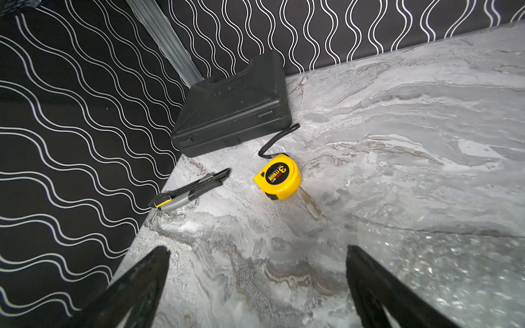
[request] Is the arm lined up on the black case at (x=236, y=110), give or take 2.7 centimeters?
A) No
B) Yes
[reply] A
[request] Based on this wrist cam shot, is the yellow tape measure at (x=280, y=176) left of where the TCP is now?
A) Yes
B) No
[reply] B
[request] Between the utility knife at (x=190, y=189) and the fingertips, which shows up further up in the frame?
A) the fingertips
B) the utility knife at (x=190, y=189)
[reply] B
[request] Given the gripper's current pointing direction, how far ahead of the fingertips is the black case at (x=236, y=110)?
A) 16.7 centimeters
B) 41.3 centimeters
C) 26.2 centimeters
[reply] C
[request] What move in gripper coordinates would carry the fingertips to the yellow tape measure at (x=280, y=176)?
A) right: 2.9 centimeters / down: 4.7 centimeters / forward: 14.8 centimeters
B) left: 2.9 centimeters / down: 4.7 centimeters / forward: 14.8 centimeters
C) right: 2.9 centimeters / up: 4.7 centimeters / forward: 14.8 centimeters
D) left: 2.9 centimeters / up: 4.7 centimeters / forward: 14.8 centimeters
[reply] A
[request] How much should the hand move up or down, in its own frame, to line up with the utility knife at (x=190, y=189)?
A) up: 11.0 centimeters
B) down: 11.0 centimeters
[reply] B
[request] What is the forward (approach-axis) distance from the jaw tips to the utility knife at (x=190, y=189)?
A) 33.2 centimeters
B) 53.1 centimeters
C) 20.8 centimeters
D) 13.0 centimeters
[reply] C
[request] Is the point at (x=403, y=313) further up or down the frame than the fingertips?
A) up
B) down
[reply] B
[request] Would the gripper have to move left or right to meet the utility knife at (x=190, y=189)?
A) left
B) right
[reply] A
